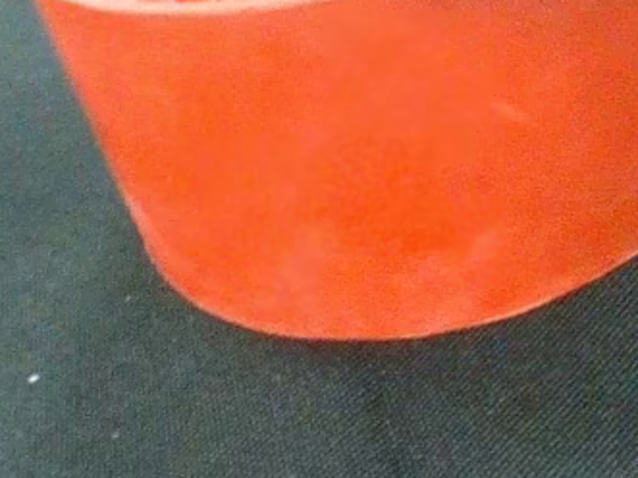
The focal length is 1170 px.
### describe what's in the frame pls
A close-up of part of a smooth orange-red object with a curved lower edge and a paler rim at the top, sitting on dark woven fabric.

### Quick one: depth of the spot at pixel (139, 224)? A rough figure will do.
17 cm.

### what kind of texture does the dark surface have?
It has a fine diagonal weave, like fabric, with a few pale specks on it.

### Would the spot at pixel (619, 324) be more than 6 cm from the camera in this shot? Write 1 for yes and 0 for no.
1

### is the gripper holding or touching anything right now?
No gripper fingers are visible in this view, so I can't tell if it's holding or touching anything.

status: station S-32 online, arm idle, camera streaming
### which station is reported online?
Station S-32 is reported online.

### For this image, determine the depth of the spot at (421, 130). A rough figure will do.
13 cm.

